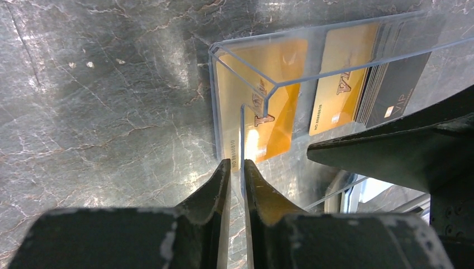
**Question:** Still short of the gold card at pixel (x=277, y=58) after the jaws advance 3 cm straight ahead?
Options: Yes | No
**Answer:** Yes

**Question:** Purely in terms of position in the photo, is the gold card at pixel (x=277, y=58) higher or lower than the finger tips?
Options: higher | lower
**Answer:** higher

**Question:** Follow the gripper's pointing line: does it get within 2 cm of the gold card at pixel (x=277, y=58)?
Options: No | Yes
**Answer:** No

